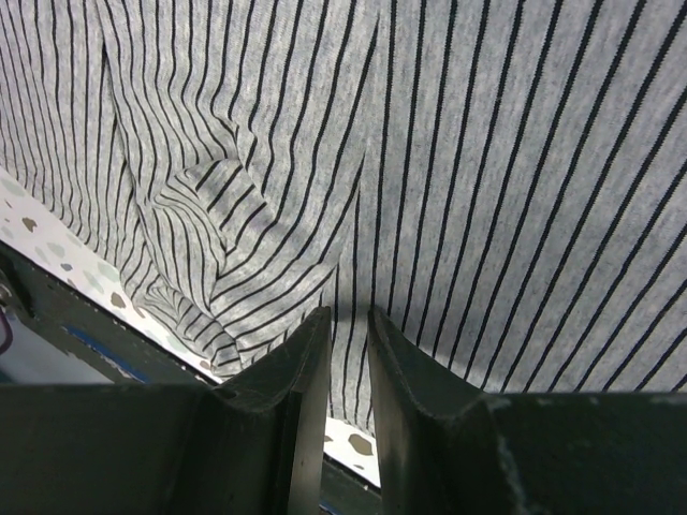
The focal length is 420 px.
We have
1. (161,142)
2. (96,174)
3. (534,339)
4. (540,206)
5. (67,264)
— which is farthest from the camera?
(67,264)

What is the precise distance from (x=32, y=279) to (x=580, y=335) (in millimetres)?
378

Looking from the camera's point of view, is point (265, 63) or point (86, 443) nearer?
point (86, 443)

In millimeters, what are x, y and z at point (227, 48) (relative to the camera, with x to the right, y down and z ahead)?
(-35, -60, 117)

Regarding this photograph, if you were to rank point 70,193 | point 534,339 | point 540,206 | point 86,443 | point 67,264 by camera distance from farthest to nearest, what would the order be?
point 67,264, point 70,193, point 534,339, point 540,206, point 86,443

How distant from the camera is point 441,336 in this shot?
13.9 centimetres

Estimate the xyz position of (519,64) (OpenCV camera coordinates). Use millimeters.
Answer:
(34, -40, 85)

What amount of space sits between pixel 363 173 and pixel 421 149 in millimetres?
19

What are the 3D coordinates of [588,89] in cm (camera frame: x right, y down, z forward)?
(4.6, -3.4, 8.2)

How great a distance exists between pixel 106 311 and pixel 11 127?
0.136 m

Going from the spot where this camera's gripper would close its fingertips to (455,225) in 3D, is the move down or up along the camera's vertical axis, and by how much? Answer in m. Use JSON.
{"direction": "up", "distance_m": 0.028}

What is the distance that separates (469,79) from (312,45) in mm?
40

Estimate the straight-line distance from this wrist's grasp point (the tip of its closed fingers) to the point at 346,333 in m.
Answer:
0.013

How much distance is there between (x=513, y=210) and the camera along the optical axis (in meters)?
0.103

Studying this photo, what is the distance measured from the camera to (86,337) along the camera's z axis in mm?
343

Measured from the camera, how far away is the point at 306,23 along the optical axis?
0.101m

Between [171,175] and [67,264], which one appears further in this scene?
[67,264]

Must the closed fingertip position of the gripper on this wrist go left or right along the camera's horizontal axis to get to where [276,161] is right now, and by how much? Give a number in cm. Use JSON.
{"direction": "left", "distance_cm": 2.2}

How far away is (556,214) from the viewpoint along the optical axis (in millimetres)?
98

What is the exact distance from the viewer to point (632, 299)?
10.1cm

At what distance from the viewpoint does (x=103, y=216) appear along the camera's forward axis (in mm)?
200

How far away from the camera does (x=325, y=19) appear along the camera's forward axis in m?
0.098

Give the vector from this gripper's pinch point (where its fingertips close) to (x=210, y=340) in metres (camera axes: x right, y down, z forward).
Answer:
(-0.070, 0.021, 0.062)

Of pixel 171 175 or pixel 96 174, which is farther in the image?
pixel 96 174

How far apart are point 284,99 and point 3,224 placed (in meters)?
0.289

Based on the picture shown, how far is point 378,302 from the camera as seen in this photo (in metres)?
0.142
